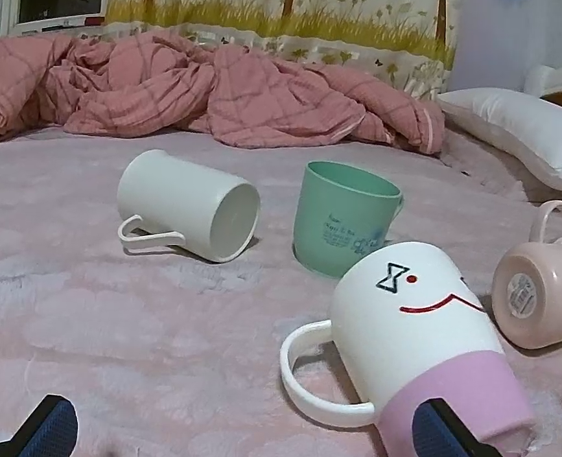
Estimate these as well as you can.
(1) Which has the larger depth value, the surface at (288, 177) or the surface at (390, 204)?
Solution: the surface at (288, 177)
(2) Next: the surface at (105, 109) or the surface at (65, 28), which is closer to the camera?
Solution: the surface at (105, 109)
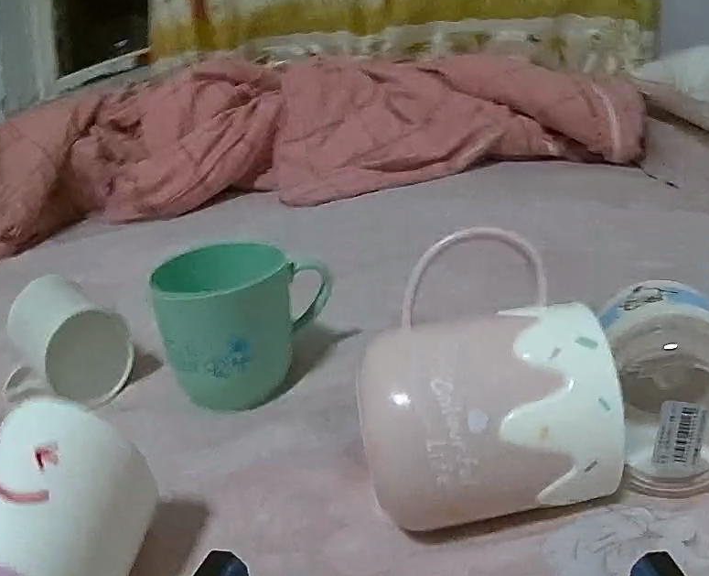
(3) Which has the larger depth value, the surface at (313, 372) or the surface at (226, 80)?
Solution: the surface at (226, 80)
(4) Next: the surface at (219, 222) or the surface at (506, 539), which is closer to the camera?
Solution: the surface at (506, 539)
